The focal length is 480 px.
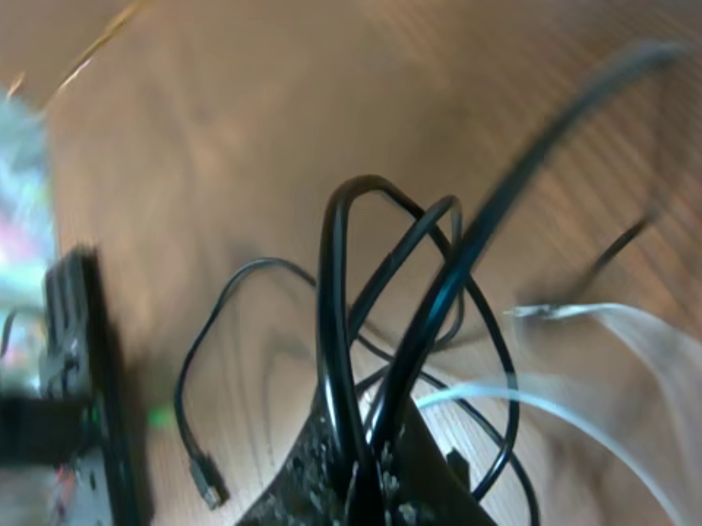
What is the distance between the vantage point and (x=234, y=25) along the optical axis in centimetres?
55.0

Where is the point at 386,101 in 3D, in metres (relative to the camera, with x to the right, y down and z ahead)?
(0.030, -0.136, 0.398)

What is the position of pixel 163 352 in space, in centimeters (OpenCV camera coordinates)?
(-17.0, 8.1, 42.9)

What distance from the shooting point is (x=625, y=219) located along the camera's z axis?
27.8 cm

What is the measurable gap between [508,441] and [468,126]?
0.220 metres

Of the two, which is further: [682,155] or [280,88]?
[280,88]

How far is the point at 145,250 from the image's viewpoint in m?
0.492

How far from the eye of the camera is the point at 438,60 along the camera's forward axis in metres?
0.386

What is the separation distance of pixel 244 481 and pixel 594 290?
0.889ft

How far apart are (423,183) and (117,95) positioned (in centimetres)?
49.1

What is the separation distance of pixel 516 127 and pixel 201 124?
1.119 feet

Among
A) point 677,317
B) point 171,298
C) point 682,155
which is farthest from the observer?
point 171,298

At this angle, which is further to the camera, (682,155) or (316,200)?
(316,200)

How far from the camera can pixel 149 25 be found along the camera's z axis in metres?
0.655

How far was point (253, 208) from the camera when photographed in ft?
1.426

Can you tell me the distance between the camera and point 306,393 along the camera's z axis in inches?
13.57

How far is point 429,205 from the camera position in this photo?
0.344 m
